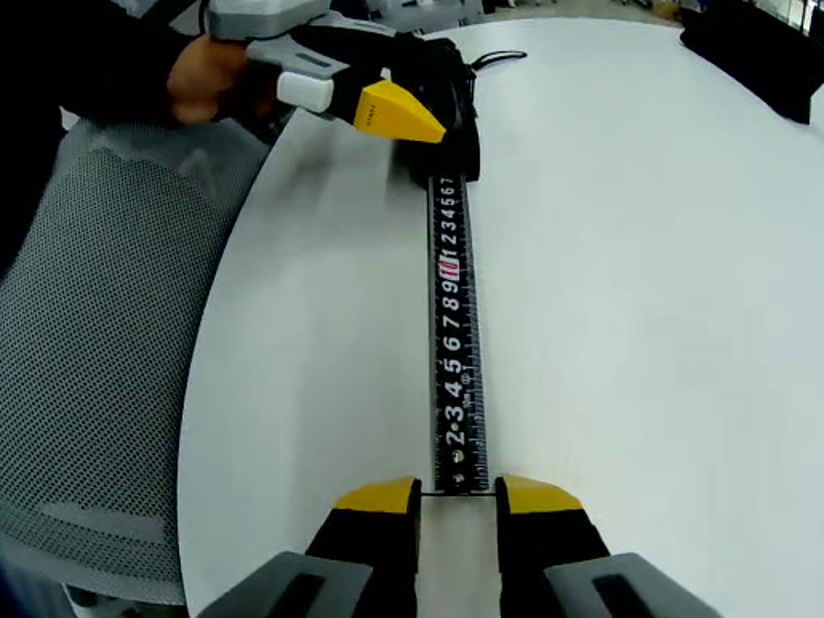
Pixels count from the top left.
Looking at the tape measure @ <458, 397>, how wide is it?
The tape measure @ <458, 397>: about 0.8 inches.
Say the depth of the tape measure @ <458, 397>.
Approximately 5.3 inches.
